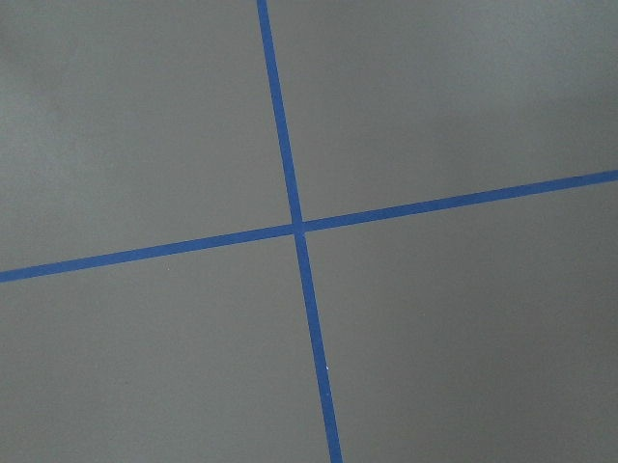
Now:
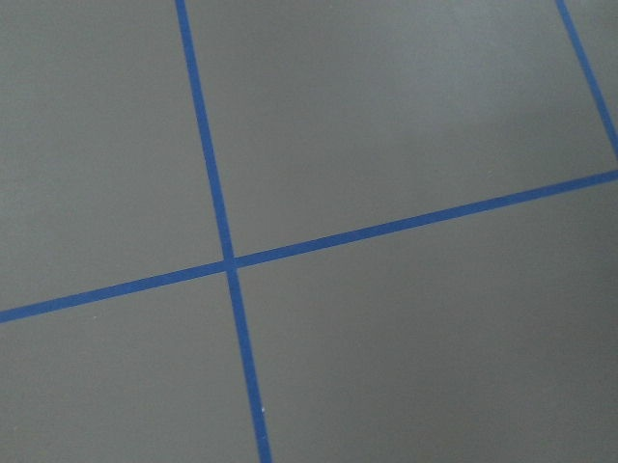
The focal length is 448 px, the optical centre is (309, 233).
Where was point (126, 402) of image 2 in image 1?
[196, 352]
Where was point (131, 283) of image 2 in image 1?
[204, 239]
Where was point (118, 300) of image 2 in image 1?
[191, 255]
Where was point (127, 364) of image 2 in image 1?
[198, 316]
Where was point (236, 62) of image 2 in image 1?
[312, 27]
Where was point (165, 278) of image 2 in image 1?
[236, 237]
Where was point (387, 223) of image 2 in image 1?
[458, 196]
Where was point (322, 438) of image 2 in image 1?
[380, 401]
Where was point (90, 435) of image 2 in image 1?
[161, 379]
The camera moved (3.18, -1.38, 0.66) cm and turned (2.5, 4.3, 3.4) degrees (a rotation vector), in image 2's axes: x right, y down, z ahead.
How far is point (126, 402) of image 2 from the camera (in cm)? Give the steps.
Same point in image 1: (196, 352)
Lens distortion: small
Without the rotation = (196, 352) rotated by (-2.5, -4.3, -3.4) degrees = (166, 384)
Disparity in x = 166 - 126 = 40 px
Pixels from centre = 166 - 309 = -143 px
Depth = (focal length * move right - pixels from centre * move ahead) / disparity = (448 * 3.18 - (-143) * 0.66) / 40 = (1424.64 - (-94.38)) / 40 = 1519.02 / 40 = 38.0 cm
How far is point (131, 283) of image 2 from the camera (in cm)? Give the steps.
Same point in image 1: (204, 239)
Lens distortion: small
Without the rotation = (204, 239) rotated by (-2.5, -4.3, -3.4) degrees = (169, 266)
Disparity in x = 169 - 131 = 38 px
Pixels from centre = 169 - 309 = -140 px
Depth = (focal length * move right - pixels from centre * move ahead) / disparity = (448 * 3.18 - (-140) * 0.66) / 38 = (1424.64 - (-92.4)) / 38 = 1517.04 / 38 = 39.9 cm
